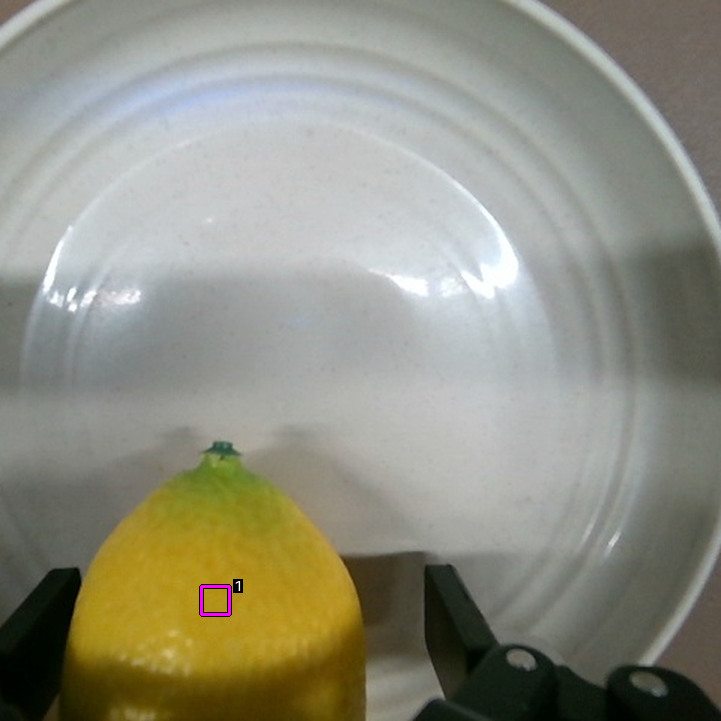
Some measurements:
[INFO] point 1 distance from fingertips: 68 mm
